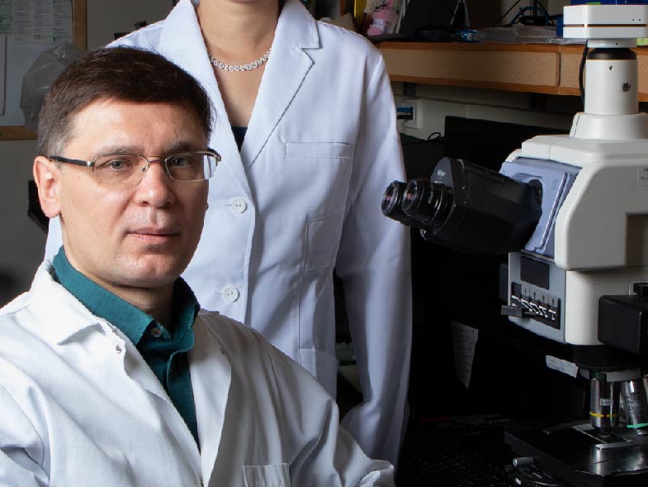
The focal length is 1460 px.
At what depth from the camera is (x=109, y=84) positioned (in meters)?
1.36

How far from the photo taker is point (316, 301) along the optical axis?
1962mm

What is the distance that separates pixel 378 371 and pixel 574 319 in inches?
24.7

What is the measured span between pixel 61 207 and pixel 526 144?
0.47m

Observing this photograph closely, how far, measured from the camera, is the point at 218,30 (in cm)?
199

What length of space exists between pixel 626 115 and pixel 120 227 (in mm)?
500

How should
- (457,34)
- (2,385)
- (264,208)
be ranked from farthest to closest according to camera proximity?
(457,34) > (264,208) > (2,385)

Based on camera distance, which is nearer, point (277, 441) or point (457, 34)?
point (277, 441)

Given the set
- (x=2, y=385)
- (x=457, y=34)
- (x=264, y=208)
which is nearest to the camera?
(x=2, y=385)

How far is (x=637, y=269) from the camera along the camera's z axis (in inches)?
54.9

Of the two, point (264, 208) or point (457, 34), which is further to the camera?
point (457, 34)

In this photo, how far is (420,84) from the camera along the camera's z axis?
373 centimetres

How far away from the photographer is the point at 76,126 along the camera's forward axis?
1364 millimetres

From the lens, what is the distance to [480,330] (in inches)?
91.8

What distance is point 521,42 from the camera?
8.18 ft

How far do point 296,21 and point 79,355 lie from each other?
2.66 ft

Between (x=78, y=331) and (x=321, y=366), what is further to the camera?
(x=321, y=366)

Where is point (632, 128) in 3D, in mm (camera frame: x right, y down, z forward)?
(303, -112, 1418)

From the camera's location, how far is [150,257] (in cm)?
136

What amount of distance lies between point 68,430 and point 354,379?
1307mm

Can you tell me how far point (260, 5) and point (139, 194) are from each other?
69 cm

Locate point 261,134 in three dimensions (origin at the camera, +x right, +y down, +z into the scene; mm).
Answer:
(-82, -143, 1933)

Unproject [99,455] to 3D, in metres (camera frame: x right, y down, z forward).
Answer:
(-0.20, 0.19, 1.29)
